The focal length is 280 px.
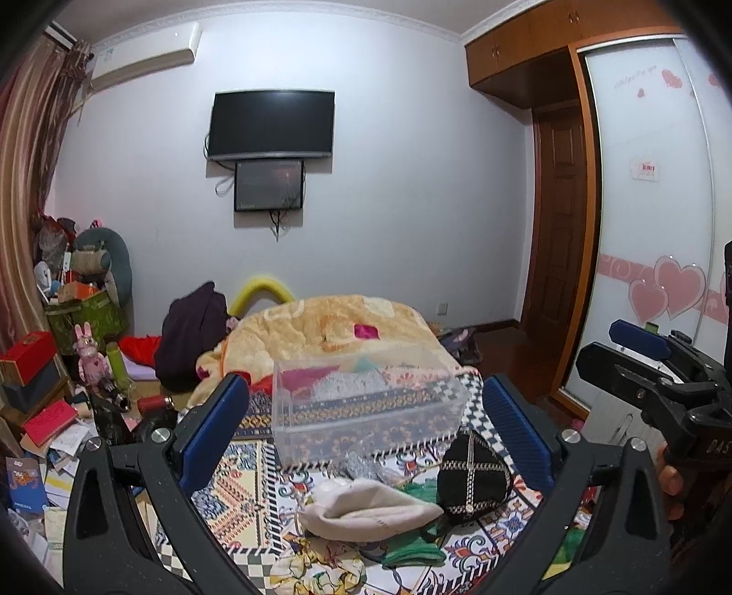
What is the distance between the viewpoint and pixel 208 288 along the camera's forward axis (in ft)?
3.38

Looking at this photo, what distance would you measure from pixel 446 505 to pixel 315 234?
1.62 metres

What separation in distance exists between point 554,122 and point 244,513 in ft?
9.17

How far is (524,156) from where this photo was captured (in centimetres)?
201.4

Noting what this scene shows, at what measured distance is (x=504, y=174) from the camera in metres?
1.98

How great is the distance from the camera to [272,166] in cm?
140.7

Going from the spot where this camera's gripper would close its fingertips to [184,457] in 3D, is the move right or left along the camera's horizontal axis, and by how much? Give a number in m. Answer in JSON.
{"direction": "left", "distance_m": 0.052}

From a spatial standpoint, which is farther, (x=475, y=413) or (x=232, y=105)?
(x=232, y=105)

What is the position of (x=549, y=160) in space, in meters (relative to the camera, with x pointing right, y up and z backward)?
(1.542, 1.133, -1.800)

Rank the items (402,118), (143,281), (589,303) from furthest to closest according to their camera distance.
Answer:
(402,118), (143,281), (589,303)

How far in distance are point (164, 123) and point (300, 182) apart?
1018 mm

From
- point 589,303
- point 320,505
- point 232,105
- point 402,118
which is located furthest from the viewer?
point 402,118

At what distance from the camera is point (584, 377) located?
0.331 feet

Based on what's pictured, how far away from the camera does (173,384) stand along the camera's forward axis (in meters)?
0.76

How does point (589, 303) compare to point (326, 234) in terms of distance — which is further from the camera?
point (326, 234)

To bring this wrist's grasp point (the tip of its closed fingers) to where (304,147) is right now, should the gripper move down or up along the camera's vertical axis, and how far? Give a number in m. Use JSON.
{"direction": "up", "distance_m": 0.885}

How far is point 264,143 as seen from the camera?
4.437ft

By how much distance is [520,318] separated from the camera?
2.37 m

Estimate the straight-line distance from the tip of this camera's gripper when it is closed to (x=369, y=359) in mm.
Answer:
348

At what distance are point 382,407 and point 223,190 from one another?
1532 mm

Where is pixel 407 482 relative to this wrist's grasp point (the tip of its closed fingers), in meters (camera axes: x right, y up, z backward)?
(0.049, -0.186, -0.146)

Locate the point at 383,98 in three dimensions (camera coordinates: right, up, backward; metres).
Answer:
(0.110, 1.308, -1.534)

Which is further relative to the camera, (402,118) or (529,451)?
(402,118)

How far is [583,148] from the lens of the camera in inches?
56.54

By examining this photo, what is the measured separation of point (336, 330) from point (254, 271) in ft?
3.05

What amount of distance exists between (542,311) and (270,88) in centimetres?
265.0

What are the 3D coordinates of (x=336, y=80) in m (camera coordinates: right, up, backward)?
(-0.195, 1.377, -1.410)
